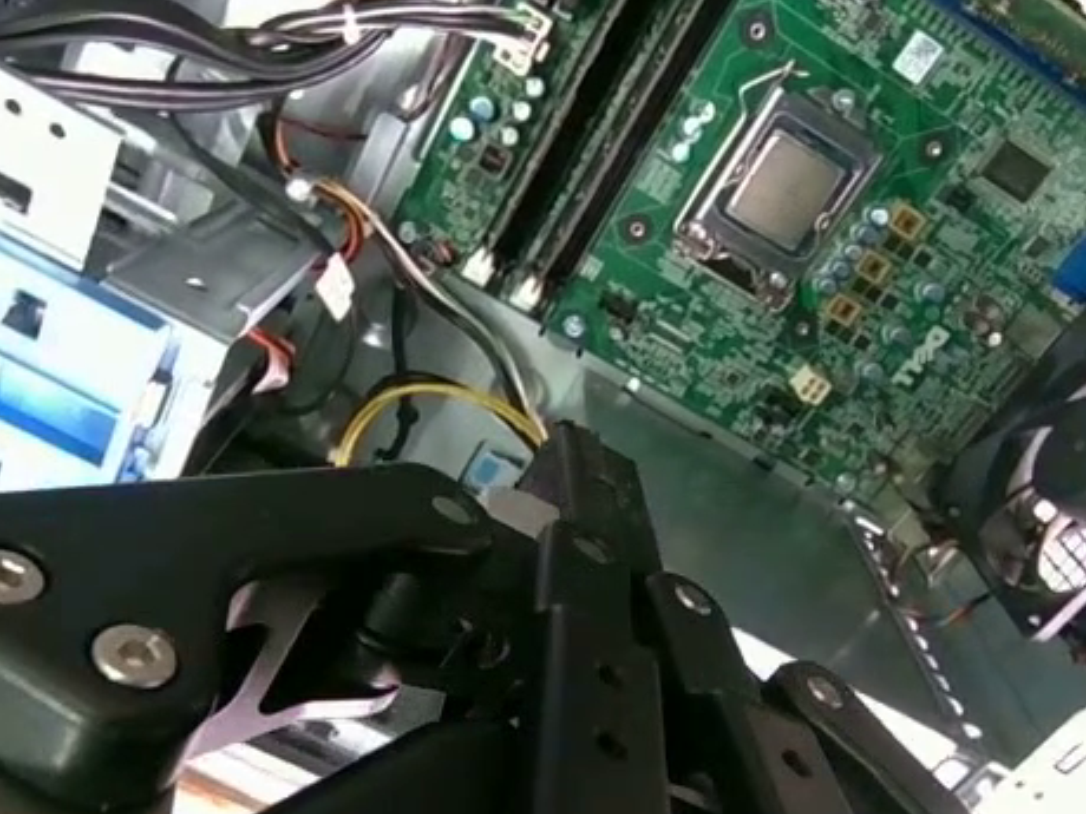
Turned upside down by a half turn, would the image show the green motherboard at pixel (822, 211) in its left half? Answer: Yes
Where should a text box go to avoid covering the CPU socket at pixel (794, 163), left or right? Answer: Left
